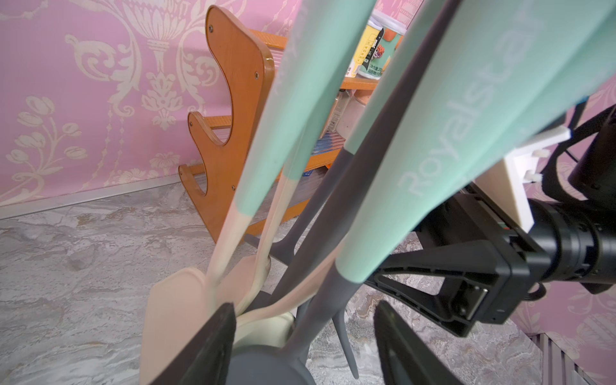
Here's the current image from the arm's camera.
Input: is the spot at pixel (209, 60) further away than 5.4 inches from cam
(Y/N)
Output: Y
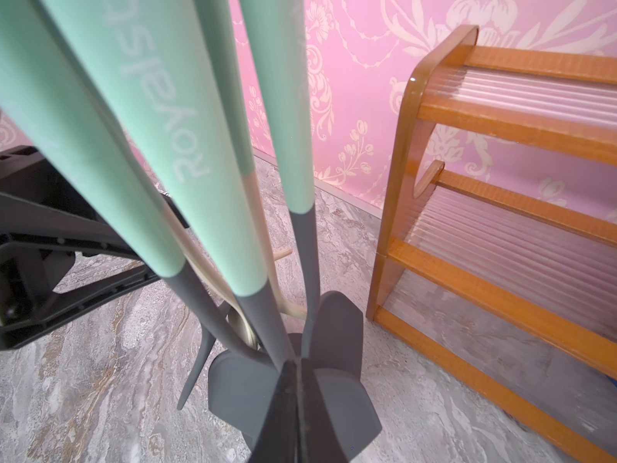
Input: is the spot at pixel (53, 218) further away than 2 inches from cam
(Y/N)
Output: Y
